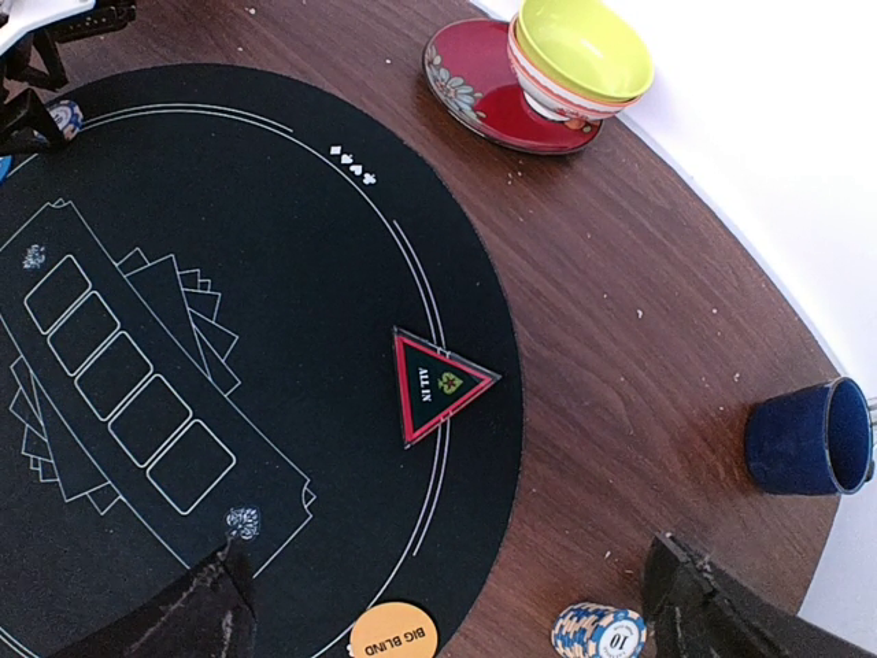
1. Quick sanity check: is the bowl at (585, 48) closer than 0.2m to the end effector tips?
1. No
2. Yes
1.
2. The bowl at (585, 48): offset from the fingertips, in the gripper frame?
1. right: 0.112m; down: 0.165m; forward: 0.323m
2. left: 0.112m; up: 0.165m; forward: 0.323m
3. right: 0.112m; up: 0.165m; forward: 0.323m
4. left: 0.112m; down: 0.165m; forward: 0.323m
3.
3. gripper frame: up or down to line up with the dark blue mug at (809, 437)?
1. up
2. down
2.
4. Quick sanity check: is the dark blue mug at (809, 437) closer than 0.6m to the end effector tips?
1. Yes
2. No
1.
